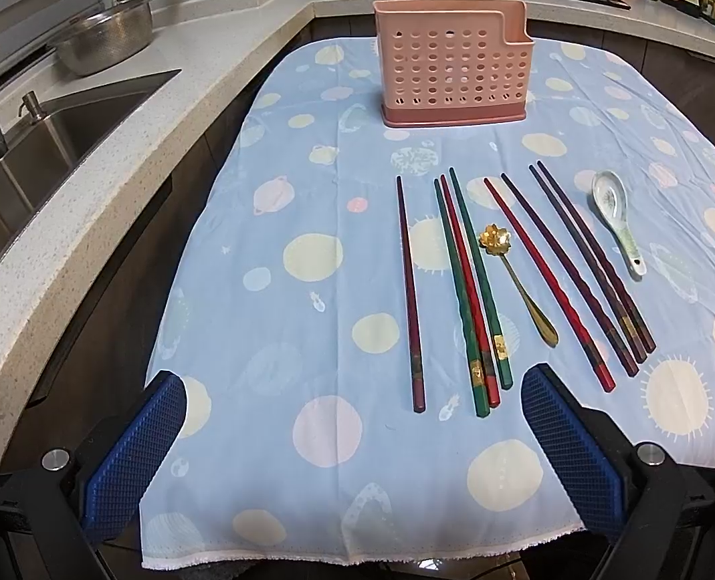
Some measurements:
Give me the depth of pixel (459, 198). approx. 37.1 cm
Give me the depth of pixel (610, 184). approx. 34.4 cm
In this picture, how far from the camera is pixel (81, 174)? approx. 37.0 cm
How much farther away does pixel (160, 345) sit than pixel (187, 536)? approx. 9.4 cm
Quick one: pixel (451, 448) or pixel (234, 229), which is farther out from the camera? pixel (234, 229)
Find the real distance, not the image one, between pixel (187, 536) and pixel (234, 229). approx. 27.2 cm
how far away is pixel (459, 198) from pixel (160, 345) approx. 29.5 cm
